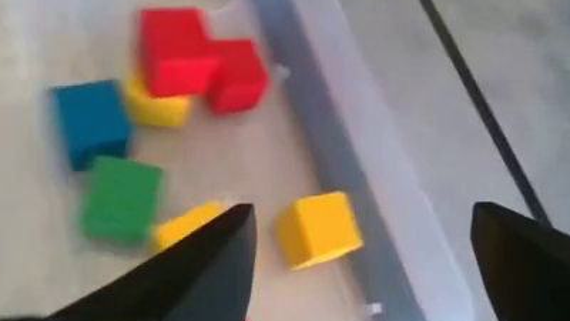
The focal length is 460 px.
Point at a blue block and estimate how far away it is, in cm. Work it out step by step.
Position in the image: (93, 120)
Opposite edges: (82, 85), (103, 155)
Apparent size = sqrt((103 - 82)**2 + (155 - 85)**2) = 73 px
Real size ~ 3.3 cm
Depth = focal length * real size / apparent size = 460 * 3.3 / 73 = 20.8 cm
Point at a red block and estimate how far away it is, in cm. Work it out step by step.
Position in the image: (178, 59)
Opposite edges: (178, 9), (178, 94)
Apparent size = 94 - 9 = 85 px
Real size ~ 4.0 cm
Depth = focal length * real size / apparent size = 460 * 4.0 / 85 = 21.6 cm
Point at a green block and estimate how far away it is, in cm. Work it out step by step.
Position in the image: (124, 184)
Opposite edges: (112, 240), (130, 159)
Apparent size = sqrt((130 - 112)**2 + (240 - 159)**2) = 83 px
Real size ~ 3.7 cm
Depth = focal length * real size / apparent size = 460 * 3.7 / 83 = 20.5 cm
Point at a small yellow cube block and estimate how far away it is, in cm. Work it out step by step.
Position in the image: (163, 111)
Opposite edges: (124, 92), (185, 120)
Apparent size = sqrt((185 - 124)**2 + (120 - 92)**2) = 67 px
Real size ~ 3.2 cm
Depth = focal length * real size / apparent size = 460 * 3.2 / 67 = 22.0 cm
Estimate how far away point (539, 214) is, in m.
1.54
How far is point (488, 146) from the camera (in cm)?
157.6
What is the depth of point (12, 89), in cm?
23.1
